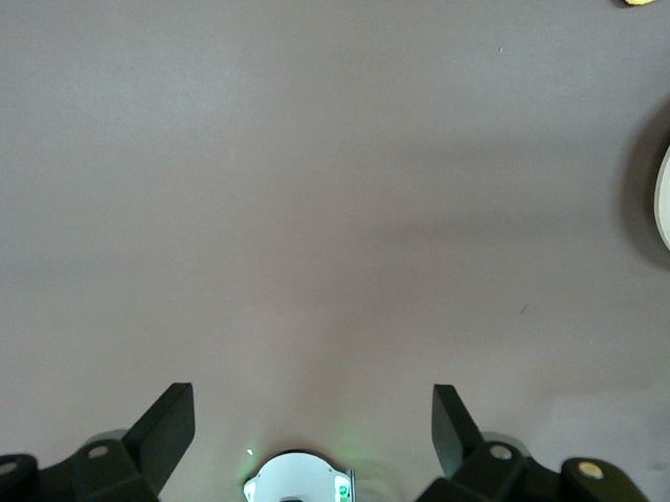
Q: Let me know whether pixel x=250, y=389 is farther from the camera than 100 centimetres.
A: No
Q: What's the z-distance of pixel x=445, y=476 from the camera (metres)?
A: 0.087 metres
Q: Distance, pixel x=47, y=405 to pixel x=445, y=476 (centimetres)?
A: 77.5 centimetres
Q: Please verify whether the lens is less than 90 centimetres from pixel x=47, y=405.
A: Yes
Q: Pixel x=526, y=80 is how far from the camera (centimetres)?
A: 52.6 centimetres
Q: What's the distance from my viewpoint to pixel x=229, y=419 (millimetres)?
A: 677 millimetres
